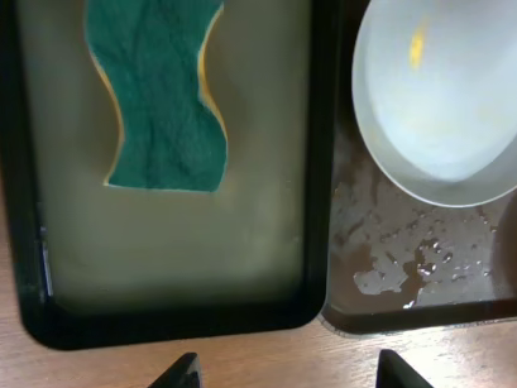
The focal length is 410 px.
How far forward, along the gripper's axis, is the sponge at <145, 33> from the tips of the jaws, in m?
The axial distance from the jaws to the sponge at <145, 33> is 0.175 m.

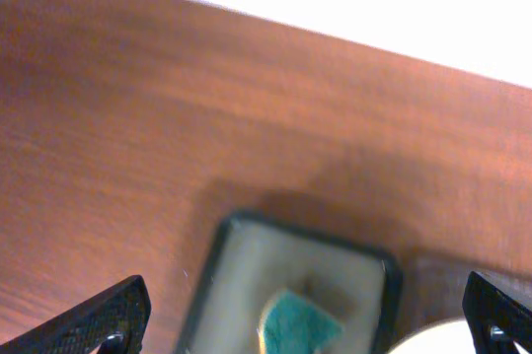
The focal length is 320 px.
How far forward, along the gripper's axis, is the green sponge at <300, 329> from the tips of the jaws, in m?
The axial distance from the jaws to the green sponge at <300, 329> is 0.135 m.

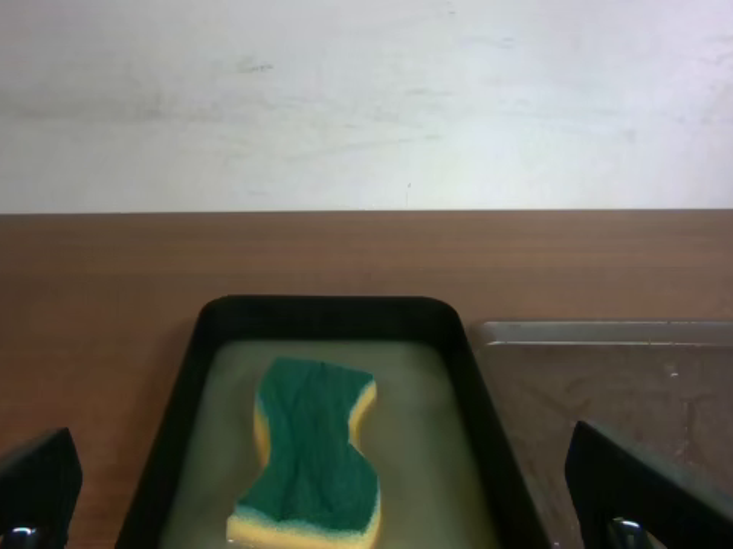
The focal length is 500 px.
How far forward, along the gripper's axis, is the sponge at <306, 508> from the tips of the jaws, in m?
The axial distance from the jaws to the sponge at <306, 508> is 0.091 m.

